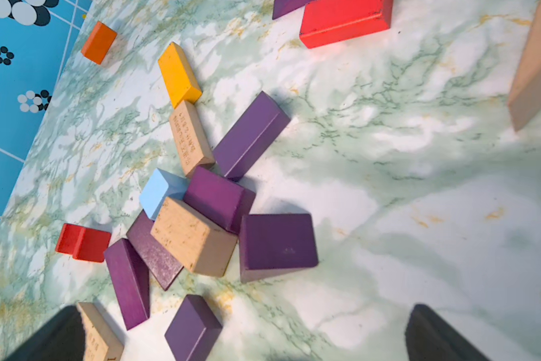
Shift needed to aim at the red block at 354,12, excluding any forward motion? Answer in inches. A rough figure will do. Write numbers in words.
Three inches to the right; two inches up
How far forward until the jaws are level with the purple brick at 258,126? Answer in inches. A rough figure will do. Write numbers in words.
Six inches
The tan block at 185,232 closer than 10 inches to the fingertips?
Yes
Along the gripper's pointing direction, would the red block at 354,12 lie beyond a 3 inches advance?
Yes
